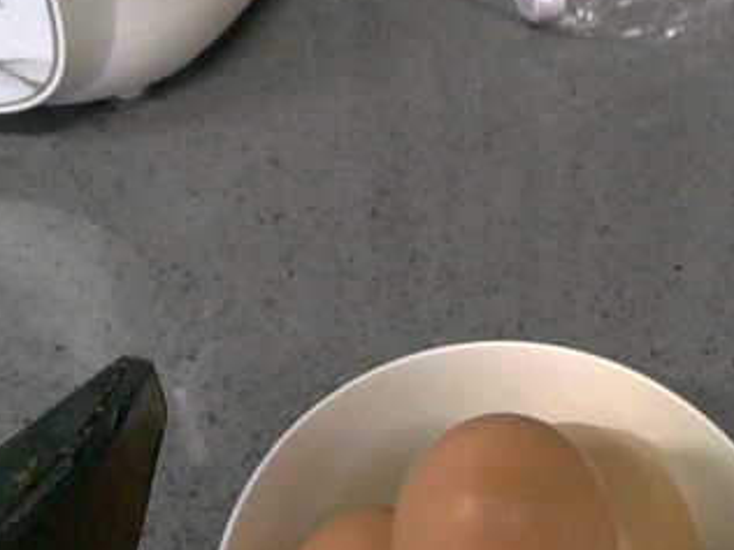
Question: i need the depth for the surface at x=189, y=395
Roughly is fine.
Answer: I'd say 29 centimeters.

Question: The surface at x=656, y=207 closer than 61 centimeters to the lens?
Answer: Yes

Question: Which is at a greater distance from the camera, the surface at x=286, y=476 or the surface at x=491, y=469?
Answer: The surface at x=286, y=476.

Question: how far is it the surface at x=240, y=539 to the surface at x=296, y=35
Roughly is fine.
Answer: About 29 centimeters, straight-line.

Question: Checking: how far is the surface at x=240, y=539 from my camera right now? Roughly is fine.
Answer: The depth is 21 centimeters.

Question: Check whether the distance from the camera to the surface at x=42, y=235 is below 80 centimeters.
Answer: Yes

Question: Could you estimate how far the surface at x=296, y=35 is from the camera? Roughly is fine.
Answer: I'd say 44 centimeters.

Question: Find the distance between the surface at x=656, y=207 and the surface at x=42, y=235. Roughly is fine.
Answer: Around 22 centimeters, point to point.

